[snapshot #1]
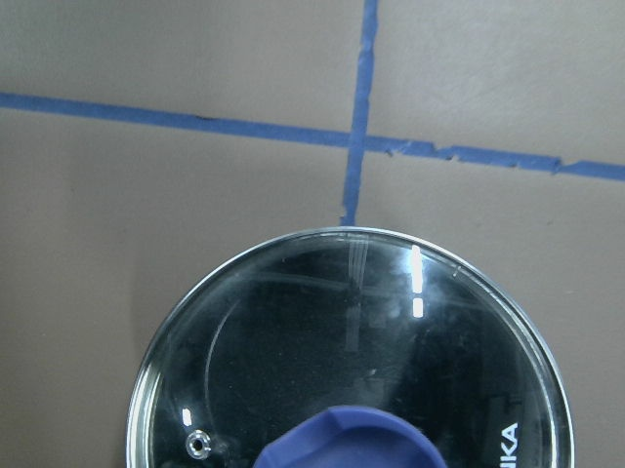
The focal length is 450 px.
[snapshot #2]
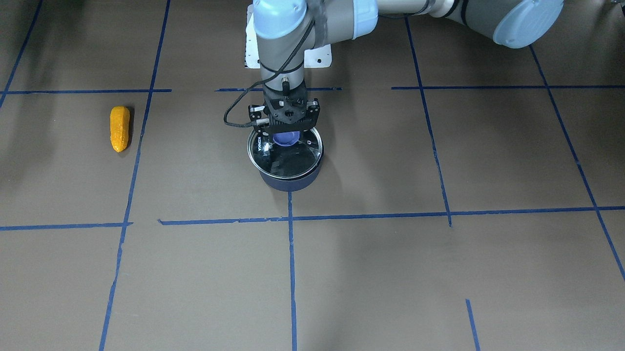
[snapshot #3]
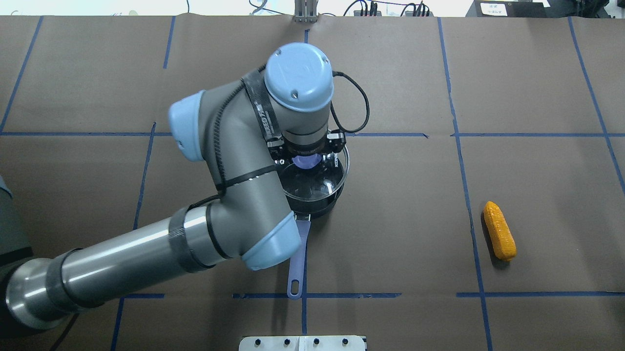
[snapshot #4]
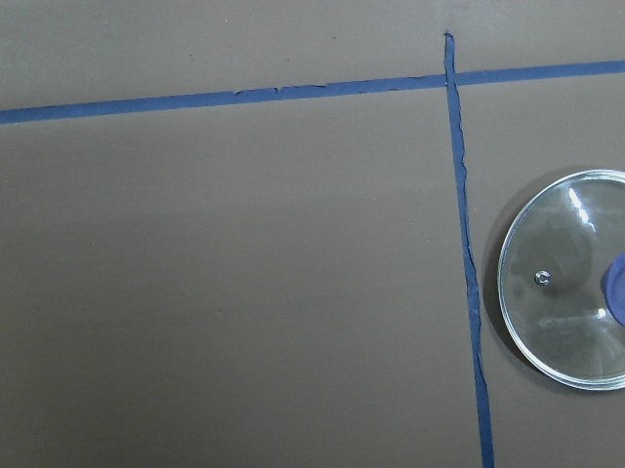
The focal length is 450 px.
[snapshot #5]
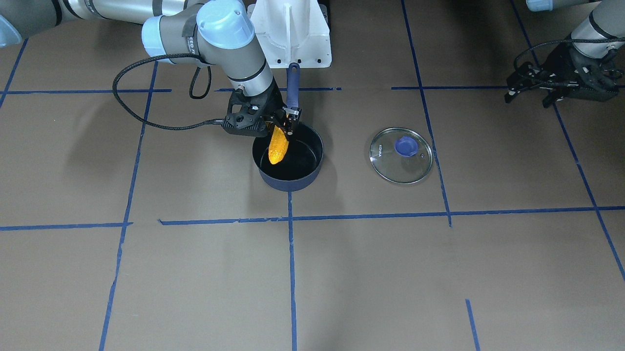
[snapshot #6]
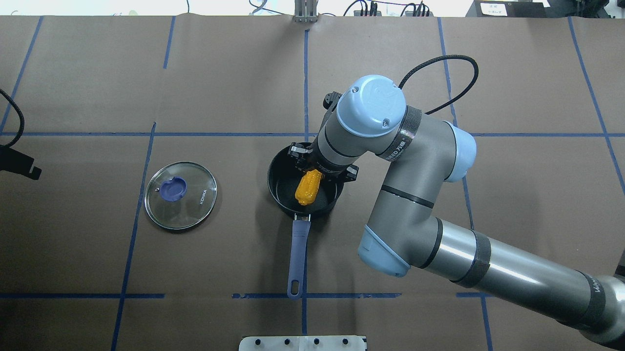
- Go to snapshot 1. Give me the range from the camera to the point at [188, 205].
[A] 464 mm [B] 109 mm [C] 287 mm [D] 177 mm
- [C]
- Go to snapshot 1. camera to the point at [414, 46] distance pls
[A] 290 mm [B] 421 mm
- [A]
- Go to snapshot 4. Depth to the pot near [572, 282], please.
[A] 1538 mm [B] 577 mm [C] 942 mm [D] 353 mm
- [D]
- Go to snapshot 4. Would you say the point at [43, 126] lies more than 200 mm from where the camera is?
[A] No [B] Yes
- [B]
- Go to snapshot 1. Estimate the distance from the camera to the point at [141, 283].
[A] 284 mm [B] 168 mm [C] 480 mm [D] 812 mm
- [A]
